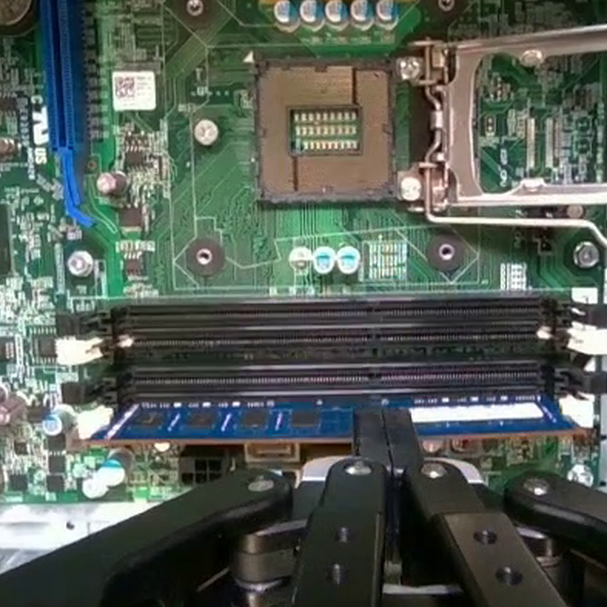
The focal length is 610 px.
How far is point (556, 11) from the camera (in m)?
0.18
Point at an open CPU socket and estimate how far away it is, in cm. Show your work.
Pixel: (330, 133)
Endpoints: (323, 60), (326, 200)
Size in pixels = sqrt((326 - 323)^2 + (200 - 60)^2) = 140 px
Actual size: about 4.2 cm
Depth = focal length * actual size / size in pixels = 610 * 4.2 / 140 = 18.3 cm
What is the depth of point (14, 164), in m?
0.19
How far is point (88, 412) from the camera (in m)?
0.18
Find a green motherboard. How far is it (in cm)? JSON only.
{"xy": [201, 208], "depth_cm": 18.8}
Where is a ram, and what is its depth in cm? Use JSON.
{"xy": [231, 421], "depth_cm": 17.8}
